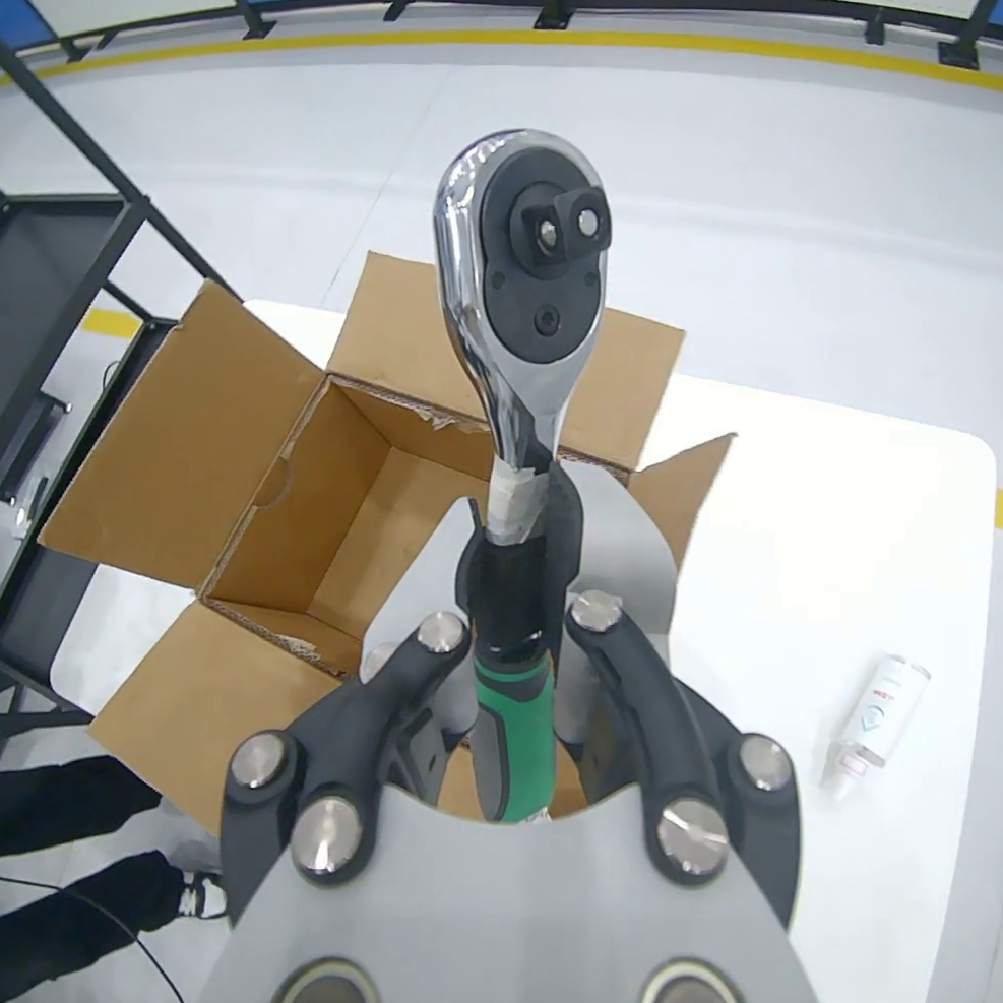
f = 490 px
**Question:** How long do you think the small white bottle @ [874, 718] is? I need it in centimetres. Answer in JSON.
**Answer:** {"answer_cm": 13.7}

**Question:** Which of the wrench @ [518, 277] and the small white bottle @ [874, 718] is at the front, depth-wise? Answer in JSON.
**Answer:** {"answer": "wrench"}

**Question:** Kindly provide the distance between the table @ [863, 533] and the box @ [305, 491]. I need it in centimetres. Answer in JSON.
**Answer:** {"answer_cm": 55.7}

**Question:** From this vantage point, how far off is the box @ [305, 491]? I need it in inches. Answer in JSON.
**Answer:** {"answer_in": 18.4}

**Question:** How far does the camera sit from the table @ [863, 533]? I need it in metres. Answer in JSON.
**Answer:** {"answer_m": 0.488}

